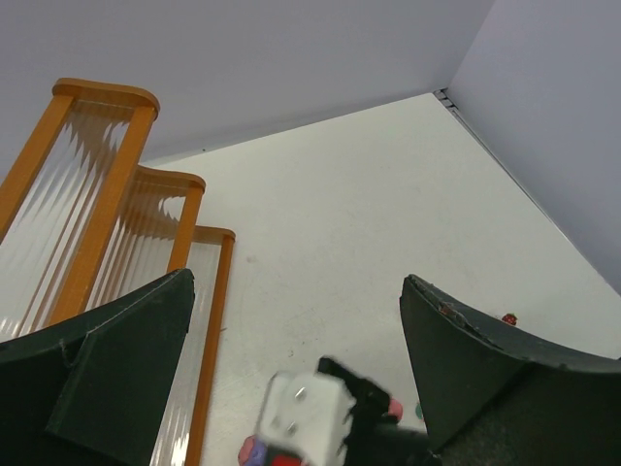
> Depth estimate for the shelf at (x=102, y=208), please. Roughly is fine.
0.36 metres
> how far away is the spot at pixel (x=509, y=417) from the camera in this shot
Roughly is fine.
0.07 metres
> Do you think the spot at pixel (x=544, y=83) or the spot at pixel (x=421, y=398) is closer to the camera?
the spot at pixel (x=421, y=398)
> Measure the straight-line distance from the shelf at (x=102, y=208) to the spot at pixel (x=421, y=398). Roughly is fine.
0.35 metres
